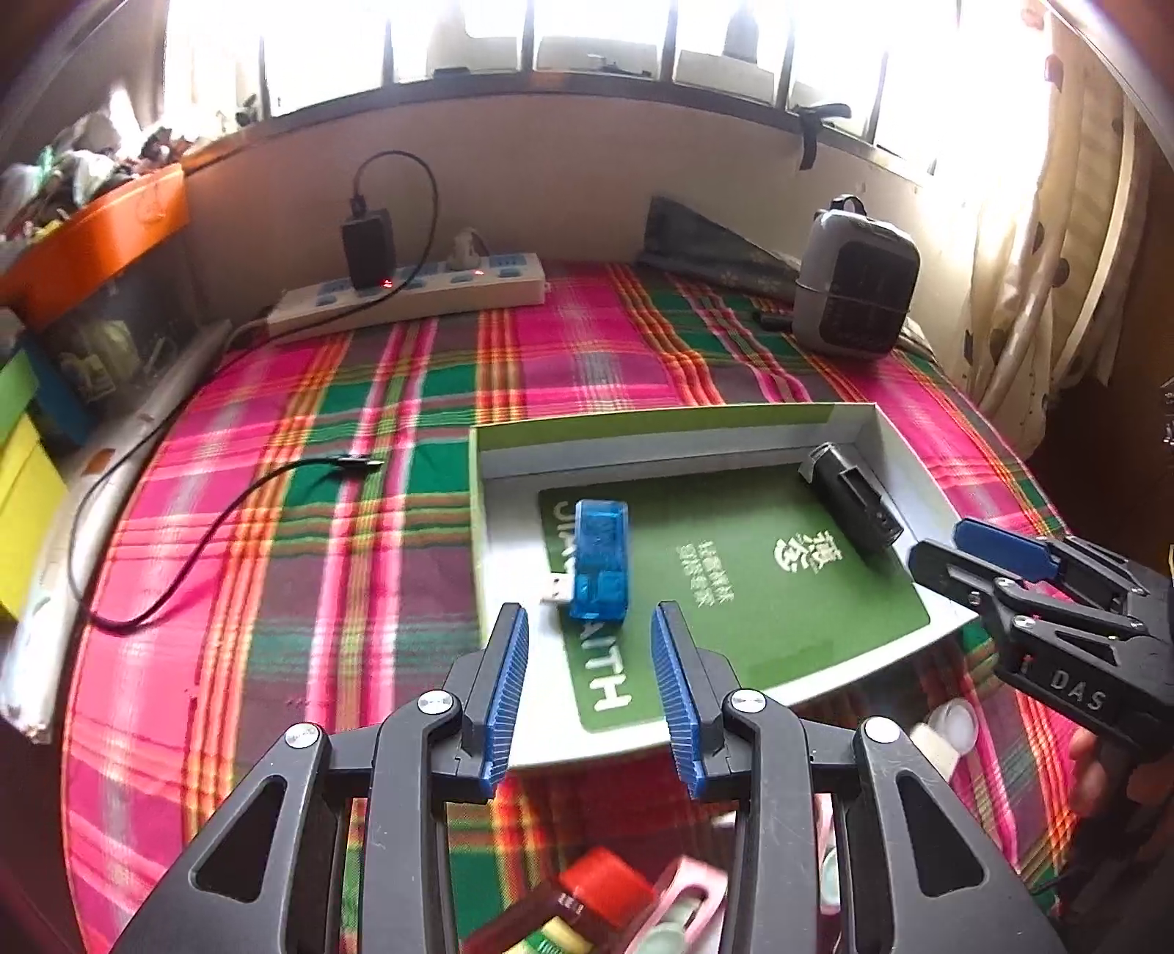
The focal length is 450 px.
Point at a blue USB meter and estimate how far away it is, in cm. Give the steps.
Pixel: (601, 521)
Opposite edges: (574, 558), (628, 562)
Span in pixels = sqrt((628 - 574)**2 + (562 - 558)**2) = 54 px
True span ~ 2.2 cm
Depth = focal length * true span / span in pixels = 450 * 2.2 / 54 = 18.3 cm
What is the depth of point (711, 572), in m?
0.197
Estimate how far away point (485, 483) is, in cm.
22.2
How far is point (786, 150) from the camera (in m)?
0.361
